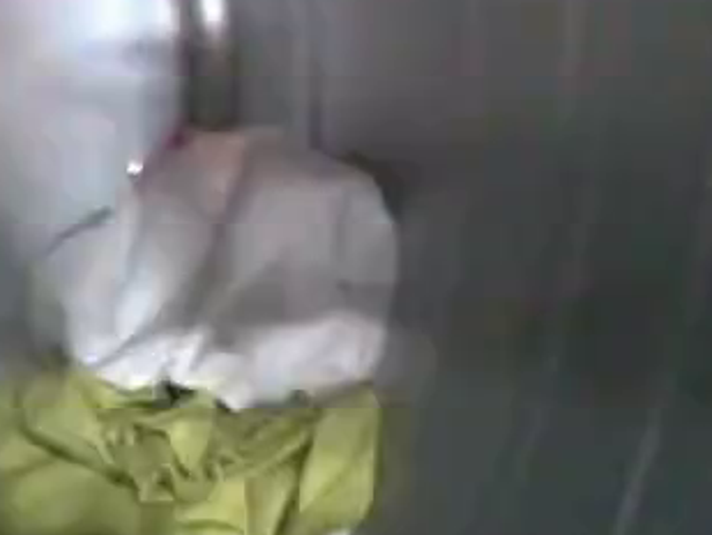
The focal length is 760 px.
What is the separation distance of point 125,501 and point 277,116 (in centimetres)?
22.0

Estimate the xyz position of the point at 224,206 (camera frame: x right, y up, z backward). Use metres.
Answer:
(-0.066, 0.030, -0.393)

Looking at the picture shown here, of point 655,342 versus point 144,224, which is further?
point 144,224

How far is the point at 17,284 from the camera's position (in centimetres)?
45.2

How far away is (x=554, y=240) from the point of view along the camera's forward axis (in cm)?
30.5

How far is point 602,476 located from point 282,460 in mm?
145

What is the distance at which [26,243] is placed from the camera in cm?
45.1

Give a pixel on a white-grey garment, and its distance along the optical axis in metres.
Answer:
(240, 273), 0.380 metres

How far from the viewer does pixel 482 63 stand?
0.321m

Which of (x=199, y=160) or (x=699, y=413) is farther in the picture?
(x=199, y=160)

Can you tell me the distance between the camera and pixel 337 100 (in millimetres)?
396

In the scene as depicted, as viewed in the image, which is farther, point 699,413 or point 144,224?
point 144,224

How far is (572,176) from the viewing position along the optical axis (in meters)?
0.296

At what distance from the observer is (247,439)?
0.359 meters

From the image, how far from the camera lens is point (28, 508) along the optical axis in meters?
0.384

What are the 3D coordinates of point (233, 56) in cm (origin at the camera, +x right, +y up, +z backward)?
(-7.0, 12.0, -45.0)

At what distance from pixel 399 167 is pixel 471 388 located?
11.2 cm

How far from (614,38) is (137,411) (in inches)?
10.86
